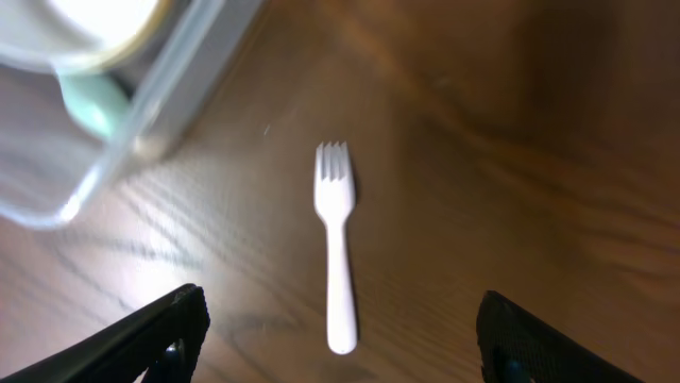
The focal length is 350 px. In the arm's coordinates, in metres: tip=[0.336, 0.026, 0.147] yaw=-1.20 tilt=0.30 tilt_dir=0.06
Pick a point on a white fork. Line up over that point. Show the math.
White fork: at (334, 182)
Where the gripper would land: (317, 210)
Error right in the picture: about 0.011 m
Error up in the picture: about 0.020 m
Picture right, in the arm's axes = (cos(yaw), sin(yaw)) = (cos(-1.20), sin(-1.20)) = (0.362, -0.932)
Picture up, in the arm's axes = (-sin(yaw), cos(yaw)) = (0.932, 0.362)
Move = error right * picture right + error up * picture up = 0.011 * (0.362, -0.932) + 0.020 * (0.932, 0.362) = (0.023, -0.003) m
New position = tip + move = (0.336, 0.026) + (0.023, -0.003) = (0.359, 0.023) m
Length of the move = sqrt(0.023^2 + (-0.003)^2) = 0.023 m
Lined up before the move (within 0.02 m)? 0.023 >= 0.02, so no
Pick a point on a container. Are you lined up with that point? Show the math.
Container: at (60, 164)
Where the gripper would land: (317, 210)
Error right in the picture: about -0.173 m
Error up in the picture: about 0.032 m
Picture right, in the arm's axes = (cos(yaw), sin(yaw)) = (cos(-1.20), sin(-1.20)) = (0.362, -0.932)
Picture up, in the arm's axes = (-sin(yaw), cos(yaw)) = (0.932, 0.362)
Move = error right * picture right + error up * picture up = -0.173 * (0.362, -0.932) + 0.032 * (0.932, 0.362) = (-0.033, 0.173) m
New position = tip + move = (0.336, 0.026) + (-0.033, 0.173) = (0.303, 0.199) m
Length of the move = sqrt((-0.033)^2 + 0.173^2) = 0.176 m
Lined up (within 0.02 m)? 0.176 >= 0.02, so no
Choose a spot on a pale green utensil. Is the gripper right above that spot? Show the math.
Pale green utensil: at (96, 99)
Where the gripper would land: (317, 210)
Error right in the picture: about -0.141 m
Error up in the picture: about 0.074 m
Picture right, in the arm's axes = (cos(yaw), sin(yaw)) = (cos(-1.20), sin(-1.20)) = (0.362, -0.932)
Picture up, in the arm's axes = (-sin(yaw), cos(yaw)) = (0.932, 0.362)
Move = error right * picture right + error up * picture up = -0.141 * (0.362, -0.932) + 0.074 * (0.932, 0.362) = (0.018, 0.158) m
New position = tip + move = (0.336, 0.026) + (0.018, 0.158) = (0.354, 0.184) m
Length of the move = sqrt(0.018^2 + 0.158^2) = 0.159 m
Lined up (within 0.02 m)? 0.159 >= 0.02, so no
